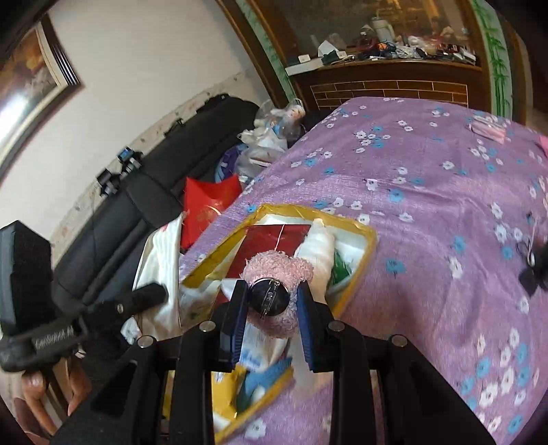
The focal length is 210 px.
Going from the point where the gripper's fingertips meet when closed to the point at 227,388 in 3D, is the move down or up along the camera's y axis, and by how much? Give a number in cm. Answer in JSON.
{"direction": "down", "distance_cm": 9.5}

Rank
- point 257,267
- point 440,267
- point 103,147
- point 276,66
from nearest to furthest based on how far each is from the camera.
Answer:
1. point 257,267
2. point 440,267
3. point 103,147
4. point 276,66

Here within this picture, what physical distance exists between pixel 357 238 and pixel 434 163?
8.89 inches

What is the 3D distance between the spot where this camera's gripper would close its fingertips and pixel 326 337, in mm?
59

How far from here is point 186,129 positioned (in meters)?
1.072

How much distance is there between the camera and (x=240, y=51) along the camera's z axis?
1.260 m

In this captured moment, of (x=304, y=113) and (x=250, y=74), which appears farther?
(x=250, y=74)

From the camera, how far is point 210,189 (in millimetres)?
860

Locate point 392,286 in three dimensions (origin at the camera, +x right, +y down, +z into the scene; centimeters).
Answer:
(12.9, 5.7, 19.3)

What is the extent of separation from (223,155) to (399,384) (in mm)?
1246

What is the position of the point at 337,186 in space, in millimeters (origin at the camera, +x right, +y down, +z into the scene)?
(103, -71, 311)

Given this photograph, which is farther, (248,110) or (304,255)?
(248,110)

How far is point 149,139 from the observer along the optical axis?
1.064m

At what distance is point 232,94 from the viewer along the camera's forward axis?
136.1 centimetres

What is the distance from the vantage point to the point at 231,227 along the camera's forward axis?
36.0 cm

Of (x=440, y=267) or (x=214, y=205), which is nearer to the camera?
(x=440, y=267)

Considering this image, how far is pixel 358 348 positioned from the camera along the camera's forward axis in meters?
0.063

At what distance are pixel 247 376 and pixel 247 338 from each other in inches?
1.82

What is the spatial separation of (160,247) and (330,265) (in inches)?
5.85

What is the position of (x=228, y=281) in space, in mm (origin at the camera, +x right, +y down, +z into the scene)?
(-38, 44, 183)

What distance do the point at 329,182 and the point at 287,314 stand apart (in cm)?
25.0

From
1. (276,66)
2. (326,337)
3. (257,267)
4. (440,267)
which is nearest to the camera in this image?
(326,337)

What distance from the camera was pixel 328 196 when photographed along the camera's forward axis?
1.045 feet

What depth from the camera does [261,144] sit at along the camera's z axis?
97.5 cm

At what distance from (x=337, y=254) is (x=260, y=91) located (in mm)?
1765

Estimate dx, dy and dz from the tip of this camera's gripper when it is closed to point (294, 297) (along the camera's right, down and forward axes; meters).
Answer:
(0.012, 0.000, -0.014)

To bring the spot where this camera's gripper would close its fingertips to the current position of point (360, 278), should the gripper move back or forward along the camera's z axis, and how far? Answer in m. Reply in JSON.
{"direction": "forward", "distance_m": 0.056}
